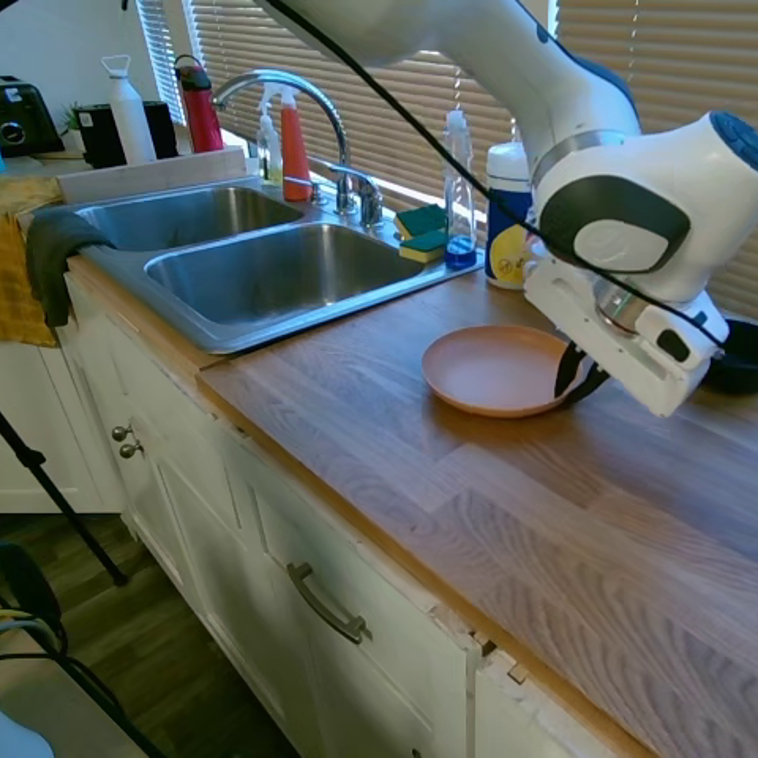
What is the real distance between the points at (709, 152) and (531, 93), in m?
0.148
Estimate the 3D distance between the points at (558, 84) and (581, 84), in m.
0.018
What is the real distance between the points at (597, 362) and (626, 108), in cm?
24.2
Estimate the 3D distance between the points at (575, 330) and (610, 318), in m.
0.058
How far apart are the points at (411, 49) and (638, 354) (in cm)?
34.1
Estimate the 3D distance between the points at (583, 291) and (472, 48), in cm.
23.7
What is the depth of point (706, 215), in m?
0.454
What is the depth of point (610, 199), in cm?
42.8
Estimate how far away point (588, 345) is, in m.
0.620
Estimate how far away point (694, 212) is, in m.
0.451
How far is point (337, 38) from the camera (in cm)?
33.3
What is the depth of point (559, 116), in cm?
47.8
